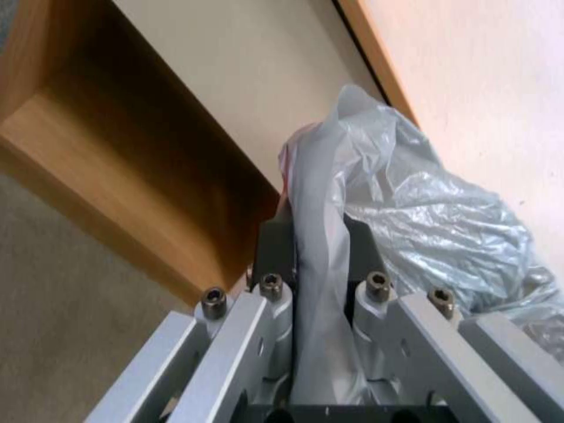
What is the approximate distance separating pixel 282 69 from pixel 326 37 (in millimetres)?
46

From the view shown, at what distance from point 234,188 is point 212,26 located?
396 millimetres

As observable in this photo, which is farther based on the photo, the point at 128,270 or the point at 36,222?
the point at 128,270

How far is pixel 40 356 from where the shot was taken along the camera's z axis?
1.101 feet

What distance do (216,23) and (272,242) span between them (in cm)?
19.9

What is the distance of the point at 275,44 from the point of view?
261 millimetres

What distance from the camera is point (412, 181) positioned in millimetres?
152

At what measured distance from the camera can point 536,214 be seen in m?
0.834

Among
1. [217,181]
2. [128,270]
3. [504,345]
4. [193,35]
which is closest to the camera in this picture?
[504,345]

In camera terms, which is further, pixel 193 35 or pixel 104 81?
pixel 104 81

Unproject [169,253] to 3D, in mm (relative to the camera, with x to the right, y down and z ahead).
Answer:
(-177, 51, 451)

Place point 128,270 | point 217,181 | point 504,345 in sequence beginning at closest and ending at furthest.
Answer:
point 504,345
point 128,270
point 217,181

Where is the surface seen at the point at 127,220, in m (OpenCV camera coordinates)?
(-0.224, 0.011, 0.415)

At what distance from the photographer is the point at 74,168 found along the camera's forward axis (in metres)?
0.379

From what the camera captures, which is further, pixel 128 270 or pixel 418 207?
pixel 128 270

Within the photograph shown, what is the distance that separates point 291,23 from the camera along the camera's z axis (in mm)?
250

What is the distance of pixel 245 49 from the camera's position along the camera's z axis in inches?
10.41

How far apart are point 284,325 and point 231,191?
0.548 metres

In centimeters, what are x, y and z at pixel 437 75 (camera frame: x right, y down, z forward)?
(34.2, -22.2, 62.4)

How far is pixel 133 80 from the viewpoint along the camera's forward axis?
51.5 cm

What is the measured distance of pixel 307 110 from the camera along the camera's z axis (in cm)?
29.4

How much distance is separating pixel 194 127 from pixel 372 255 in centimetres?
56.3

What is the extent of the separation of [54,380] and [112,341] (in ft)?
0.238
